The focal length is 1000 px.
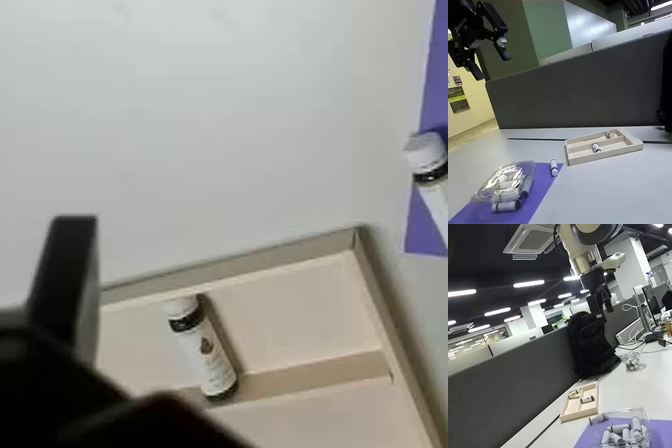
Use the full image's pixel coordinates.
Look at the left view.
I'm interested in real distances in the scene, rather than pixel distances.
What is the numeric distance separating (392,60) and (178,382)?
269 millimetres

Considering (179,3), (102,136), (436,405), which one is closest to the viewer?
(179,3)

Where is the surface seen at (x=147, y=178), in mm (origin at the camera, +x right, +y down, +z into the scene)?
(-47, -28, 608)

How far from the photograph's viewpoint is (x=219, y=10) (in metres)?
0.544

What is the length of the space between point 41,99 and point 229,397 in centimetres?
22.7

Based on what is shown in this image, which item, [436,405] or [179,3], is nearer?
[179,3]

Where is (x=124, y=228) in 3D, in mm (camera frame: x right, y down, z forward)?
(-63, 3, 629)

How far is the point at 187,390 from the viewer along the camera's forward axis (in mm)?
679

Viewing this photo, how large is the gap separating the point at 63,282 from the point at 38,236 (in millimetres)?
522

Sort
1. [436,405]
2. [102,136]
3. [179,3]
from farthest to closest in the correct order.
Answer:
1. [436,405]
2. [102,136]
3. [179,3]

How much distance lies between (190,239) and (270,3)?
0.163 metres

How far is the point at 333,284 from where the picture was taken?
2.014 ft

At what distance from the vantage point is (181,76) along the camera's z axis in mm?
569

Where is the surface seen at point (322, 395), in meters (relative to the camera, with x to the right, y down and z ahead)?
(0.063, 0.110, 0.655)

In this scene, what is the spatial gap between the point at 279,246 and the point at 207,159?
71 mm

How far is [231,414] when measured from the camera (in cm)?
67.6

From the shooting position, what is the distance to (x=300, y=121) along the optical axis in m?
0.569

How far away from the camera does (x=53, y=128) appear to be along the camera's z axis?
1.978ft

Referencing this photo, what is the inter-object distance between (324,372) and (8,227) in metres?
0.223

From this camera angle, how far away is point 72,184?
620mm

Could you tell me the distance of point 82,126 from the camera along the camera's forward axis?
0.599 meters

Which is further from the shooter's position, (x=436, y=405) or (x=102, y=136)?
(x=436, y=405)
